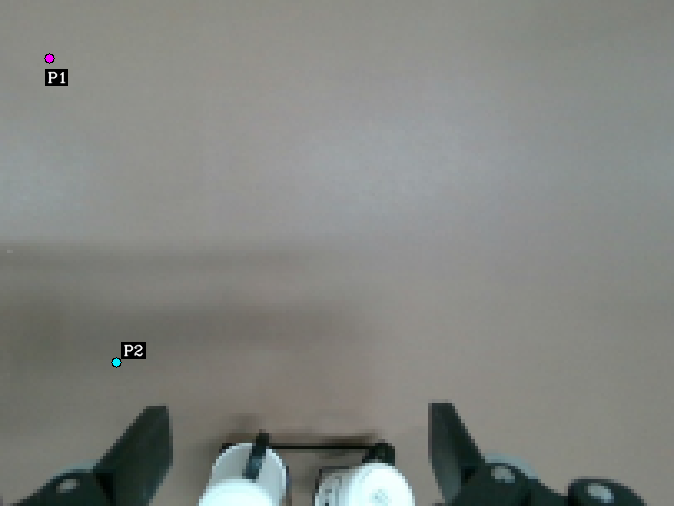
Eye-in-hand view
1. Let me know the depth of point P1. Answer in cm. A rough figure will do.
I'd say 55 cm.
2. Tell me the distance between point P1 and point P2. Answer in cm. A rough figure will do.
Estimated: 41 cm.
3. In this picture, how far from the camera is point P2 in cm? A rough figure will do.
I'd say 60 cm.
